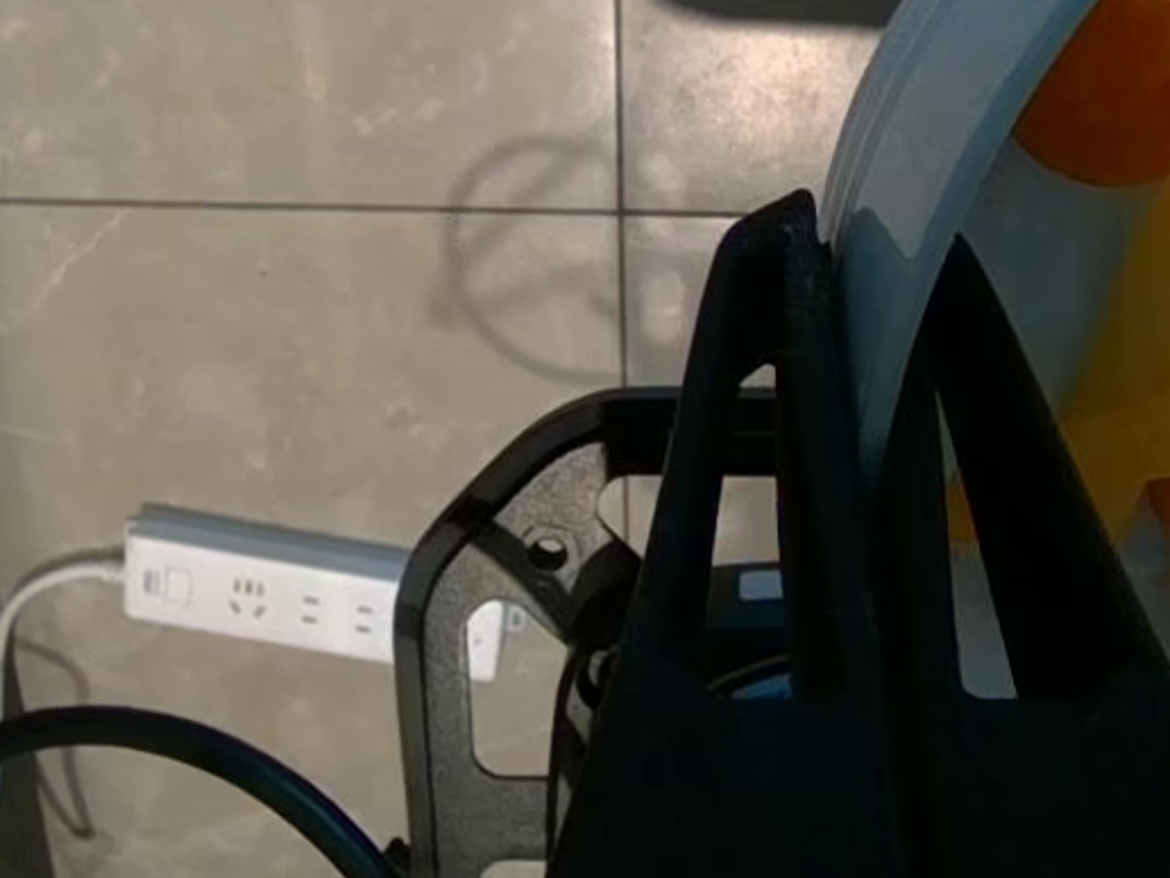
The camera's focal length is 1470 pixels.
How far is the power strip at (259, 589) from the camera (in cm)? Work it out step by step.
True span ~ 6.3 cm
Edge pixels: (251, 638), (271, 526)
Span in the image = sqrt((271 - 251)**2 + (638 - 526)**2) = 114 px
Distance = focal length * true span / span in the image = 1470 * 6.3 / 114 = 81.2 cm
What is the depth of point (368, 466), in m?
0.809
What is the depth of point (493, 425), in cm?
79.4
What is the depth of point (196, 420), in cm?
80.4
